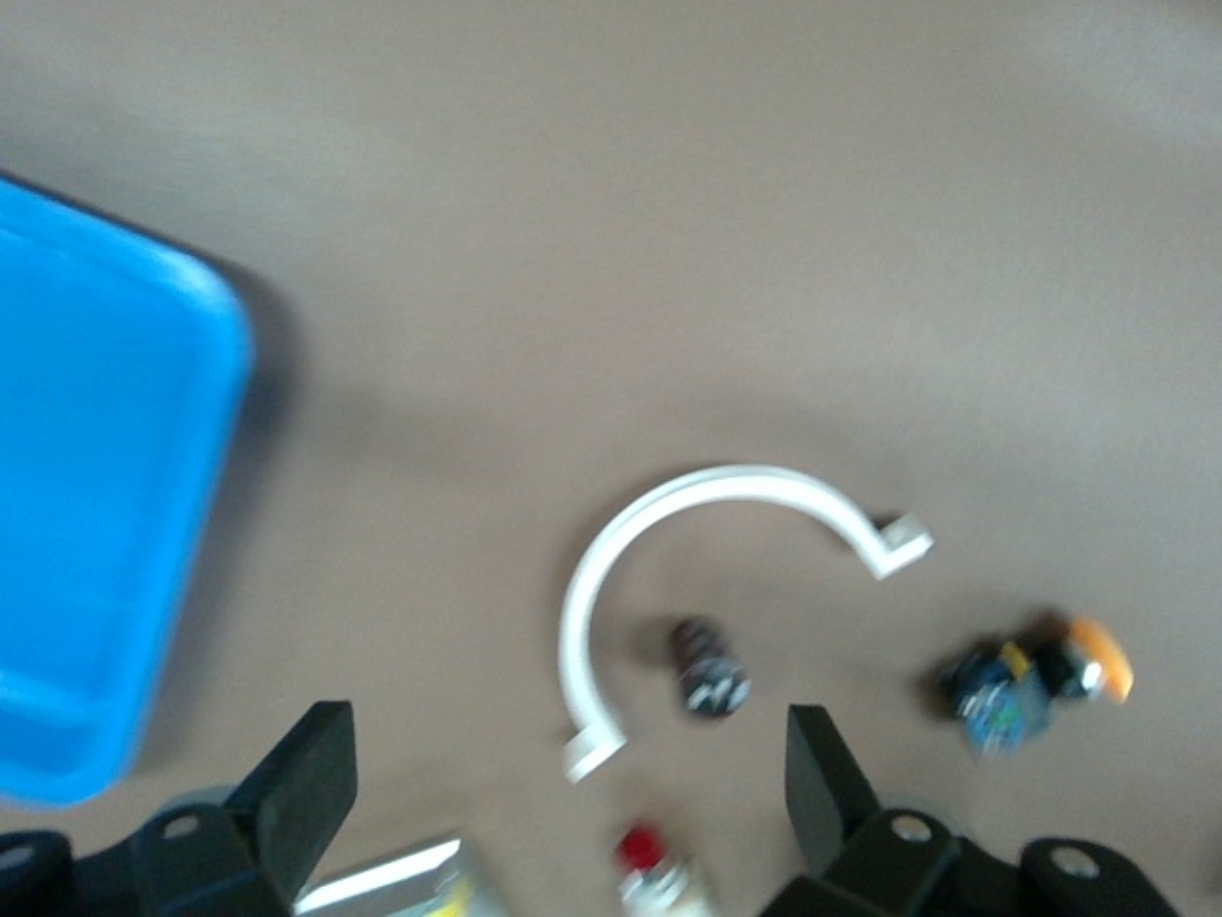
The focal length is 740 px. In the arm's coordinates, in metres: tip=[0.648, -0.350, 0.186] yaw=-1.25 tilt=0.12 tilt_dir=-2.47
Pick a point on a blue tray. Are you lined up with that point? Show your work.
Blue tray: at (125, 339)
Spot straight below the gripper: (577, 519)
Offset right in the image ≈ -0.194 m
Offset up in the image ≈ 0.088 m
Image right, in the arm's axes = (cos(yaw), sin(yaw)) = (cos(-1.25), sin(-1.25)) = (0.315, -0.949)
Image up, in the arm's axes = (-sin(yaw), cos(yaw)) = (0.949, 0.315)
Move = offset right · image right + offset up · image up = -0.194 · (0.315, -0.949) + 0.088 · (0.949, 0.315) = (0.022, 0.212) m
Goal = tip + move = (0.648, -0.350) + (0.022, 0.212) = (0.670, -0.138) m
Length of the move = √(0.022² + 0.212²) = 0.213 m
Lined up (within 0.02 m)? 0.213 ≥ 0.02, so no
